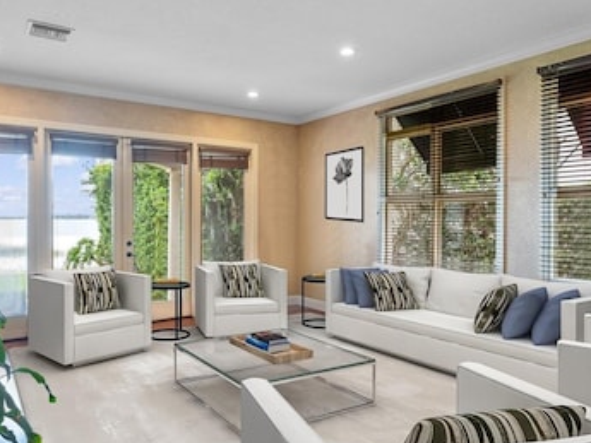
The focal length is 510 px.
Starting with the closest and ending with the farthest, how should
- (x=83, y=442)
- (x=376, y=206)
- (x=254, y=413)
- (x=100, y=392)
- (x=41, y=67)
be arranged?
(x=254, y=413) → (x=83, y=442) → (x=100, y=392) → (x=41, y=67) → (x=376, y=206)

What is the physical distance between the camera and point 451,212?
5031 millimetres

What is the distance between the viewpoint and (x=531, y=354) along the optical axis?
346cm

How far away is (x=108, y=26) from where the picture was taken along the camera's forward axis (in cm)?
377

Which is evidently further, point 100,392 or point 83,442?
point 100,392

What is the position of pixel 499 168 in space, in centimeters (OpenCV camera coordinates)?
(181, -47, 452)

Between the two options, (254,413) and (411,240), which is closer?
(254,413)

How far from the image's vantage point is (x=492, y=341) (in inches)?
145

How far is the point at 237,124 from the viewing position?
6470mm

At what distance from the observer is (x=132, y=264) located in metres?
5.63

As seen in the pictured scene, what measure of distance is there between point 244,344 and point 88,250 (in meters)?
2.67

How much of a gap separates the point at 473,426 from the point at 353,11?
3.03 meters

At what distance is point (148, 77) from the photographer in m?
5.10

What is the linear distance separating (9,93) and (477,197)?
4.63 m

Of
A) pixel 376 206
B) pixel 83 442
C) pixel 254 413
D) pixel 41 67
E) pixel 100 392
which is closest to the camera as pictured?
pixel 254 413

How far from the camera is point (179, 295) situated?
17.3 feet

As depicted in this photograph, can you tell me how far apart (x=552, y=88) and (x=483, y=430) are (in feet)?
12.2

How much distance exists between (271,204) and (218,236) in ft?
2.91

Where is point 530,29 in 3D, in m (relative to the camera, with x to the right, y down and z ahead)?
(1.79, -1.46, 3.88)

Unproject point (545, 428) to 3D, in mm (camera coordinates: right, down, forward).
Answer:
(609, 506, 1235)

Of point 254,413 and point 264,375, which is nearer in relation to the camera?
point 254,413

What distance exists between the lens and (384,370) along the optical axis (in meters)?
4.02

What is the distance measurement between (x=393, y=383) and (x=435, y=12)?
2.66 meters
